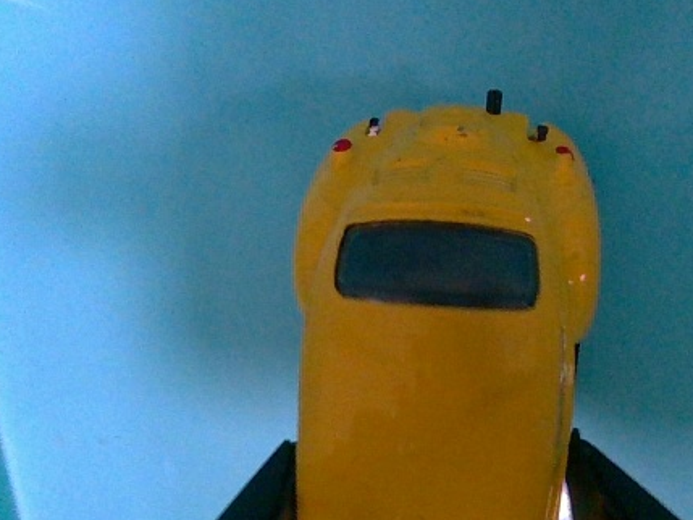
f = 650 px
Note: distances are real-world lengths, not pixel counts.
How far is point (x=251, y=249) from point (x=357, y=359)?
5.4cm
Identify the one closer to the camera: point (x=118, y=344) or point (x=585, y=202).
point (x=585, y=202)
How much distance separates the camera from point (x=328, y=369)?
8.5cm
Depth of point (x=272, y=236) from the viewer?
13.0cm
